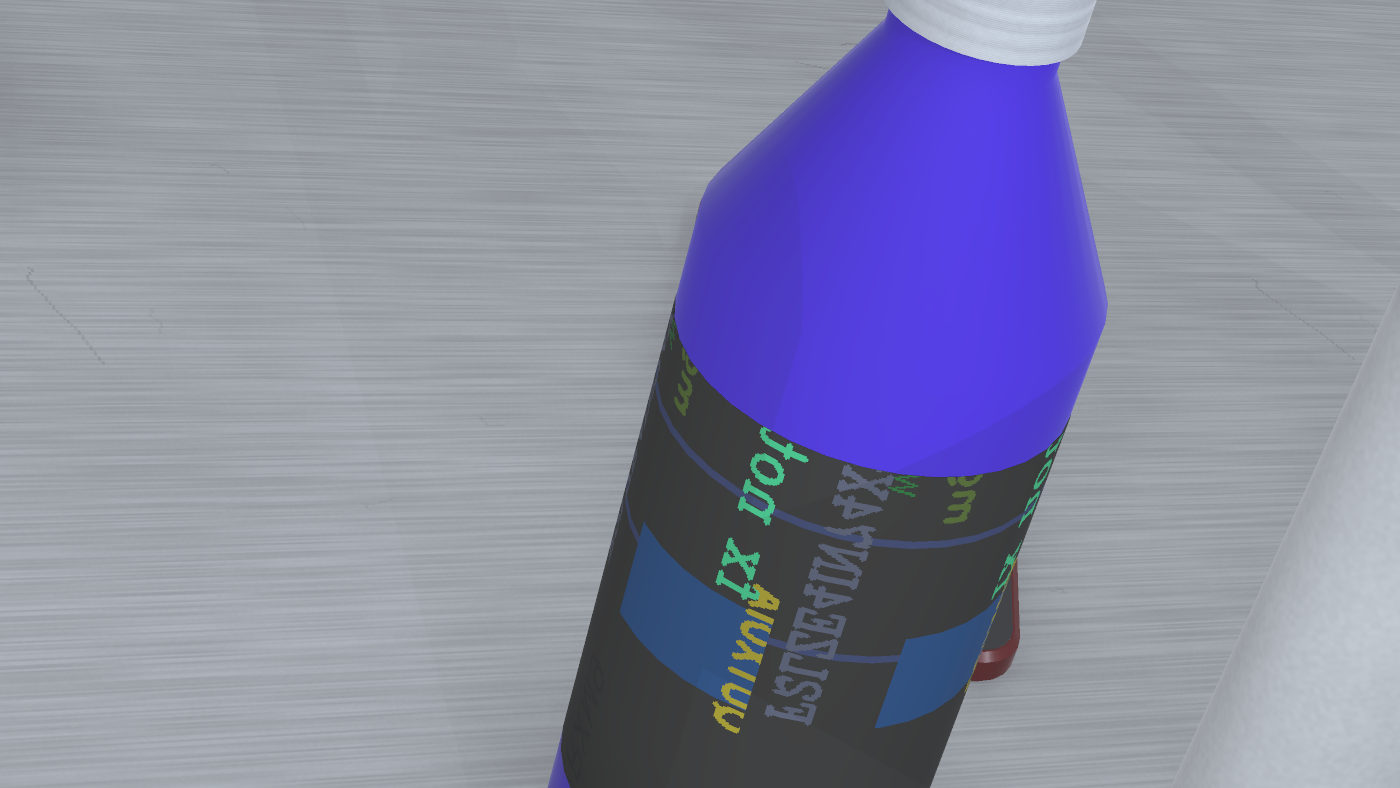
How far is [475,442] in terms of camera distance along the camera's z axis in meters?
0.548

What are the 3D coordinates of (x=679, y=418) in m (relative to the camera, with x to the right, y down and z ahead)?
(-0.003, 0.004, 0.402)

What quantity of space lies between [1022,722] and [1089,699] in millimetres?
18

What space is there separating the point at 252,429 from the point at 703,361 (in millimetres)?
169

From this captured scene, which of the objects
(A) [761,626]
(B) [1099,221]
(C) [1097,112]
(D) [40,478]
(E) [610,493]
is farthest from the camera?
(C) [1097,112]

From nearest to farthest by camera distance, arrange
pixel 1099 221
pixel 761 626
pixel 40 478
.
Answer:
pixel 761 626
pixel 40 478
pixel 1099 221

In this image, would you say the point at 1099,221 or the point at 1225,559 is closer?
the point at 1225,559

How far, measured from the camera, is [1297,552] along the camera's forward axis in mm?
219

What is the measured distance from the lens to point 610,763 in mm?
437

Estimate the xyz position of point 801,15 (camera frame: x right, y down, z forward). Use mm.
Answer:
(29, -107, 740)

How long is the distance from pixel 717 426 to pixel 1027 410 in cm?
4.6

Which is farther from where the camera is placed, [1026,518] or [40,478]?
[40,478]

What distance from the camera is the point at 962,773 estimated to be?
1.637ft

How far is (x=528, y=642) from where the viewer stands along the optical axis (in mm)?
502

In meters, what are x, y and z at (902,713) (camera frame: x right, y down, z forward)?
(0.032, 0.051, 0.419)

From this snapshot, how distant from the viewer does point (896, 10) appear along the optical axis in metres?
0.369

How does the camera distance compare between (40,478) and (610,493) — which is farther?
(610,493)

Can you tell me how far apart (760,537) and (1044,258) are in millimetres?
60

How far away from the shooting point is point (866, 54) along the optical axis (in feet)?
1.244

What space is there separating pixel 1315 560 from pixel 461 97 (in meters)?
0.467

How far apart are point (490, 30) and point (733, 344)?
0.325m

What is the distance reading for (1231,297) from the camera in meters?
0.666

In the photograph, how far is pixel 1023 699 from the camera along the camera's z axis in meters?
0.521
